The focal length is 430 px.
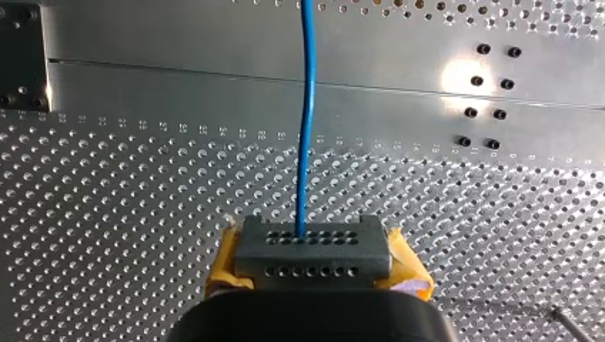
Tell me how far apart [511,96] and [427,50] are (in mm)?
98

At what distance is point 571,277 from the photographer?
1.611ft

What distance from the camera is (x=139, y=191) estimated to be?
17.94 inches

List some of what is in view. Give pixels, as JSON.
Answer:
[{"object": "blue cable", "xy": [307, 121]}]

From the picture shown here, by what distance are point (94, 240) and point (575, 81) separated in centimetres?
52.4

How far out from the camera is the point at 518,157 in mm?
448

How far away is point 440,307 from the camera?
50.5cm

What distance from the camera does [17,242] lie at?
477mm

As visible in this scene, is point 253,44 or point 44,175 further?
point 44,175

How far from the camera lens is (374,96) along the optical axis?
42.7cm

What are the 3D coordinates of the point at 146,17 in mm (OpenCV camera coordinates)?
(-148, -155, 404)

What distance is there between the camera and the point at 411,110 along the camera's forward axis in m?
0.43

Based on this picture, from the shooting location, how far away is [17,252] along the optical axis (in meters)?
0.48

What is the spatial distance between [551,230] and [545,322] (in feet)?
0.40

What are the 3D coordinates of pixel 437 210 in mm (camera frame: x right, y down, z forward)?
(144, 29, 465)

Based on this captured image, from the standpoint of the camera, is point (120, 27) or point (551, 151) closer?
point (120, 27)

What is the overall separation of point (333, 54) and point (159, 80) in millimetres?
172

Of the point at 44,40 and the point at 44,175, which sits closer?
the point at 44,40
